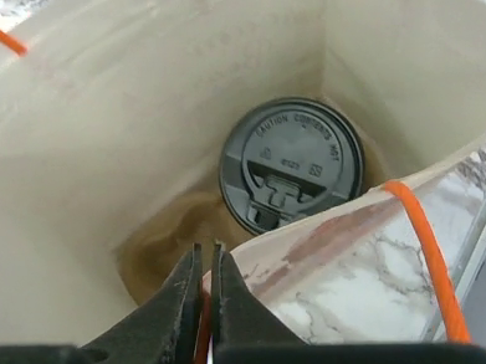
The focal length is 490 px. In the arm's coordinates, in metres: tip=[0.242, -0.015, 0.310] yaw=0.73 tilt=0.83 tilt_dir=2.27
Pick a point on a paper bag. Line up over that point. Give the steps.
Paper bag: pixel (65, 143)
Going straight down, the gripper lands at: (213, 215)
Offset right in the image ≈ -0.070 m
Offset up in the image ≈ 0.044 m
Image right, in the arm's axes = (cos(yaw), sin(yaw)) = (cos(0.73), sin(0.73)) = (0.745, 0.667)
Image up, in the arm's axes = (-sin(yaw), cos(yaw)) = (-0.667, 0.745)
Move = offset right × image right + offset up × image up = -0.070 × (0.745, 0.667) + 0.044 × (-0.667, 0.745) = (-0.081, -0.014) m
Goal = tip + move = (0.242, -0.015) + (-0.081, -0.014) = (0.161, -0.029) m
Distance to move = √((-0.081)² + (-0.014)²) = 0.082 m
Lined up before moving (within 0.02 m)? 0.082 ≥ 0.02, so no
